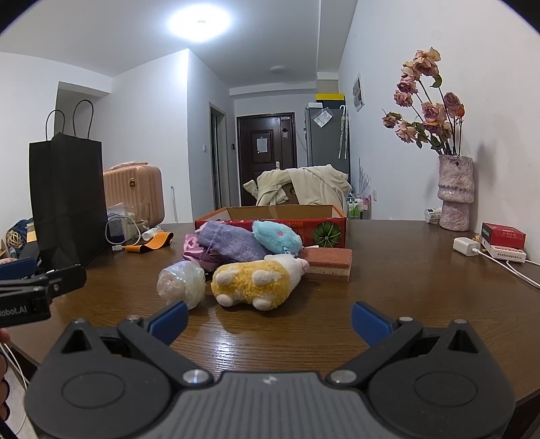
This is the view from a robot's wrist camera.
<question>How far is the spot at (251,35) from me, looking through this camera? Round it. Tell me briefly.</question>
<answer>It's about 226 centimetres away.</answer>
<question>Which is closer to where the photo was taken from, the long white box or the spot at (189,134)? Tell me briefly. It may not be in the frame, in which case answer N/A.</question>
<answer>N/A</answer>
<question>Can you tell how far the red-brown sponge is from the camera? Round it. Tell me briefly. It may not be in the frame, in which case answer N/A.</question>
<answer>37 centimetres from the camera.</answer>
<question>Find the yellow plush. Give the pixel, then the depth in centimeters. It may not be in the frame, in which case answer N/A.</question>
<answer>(256,280), 28 centimetres</answer>
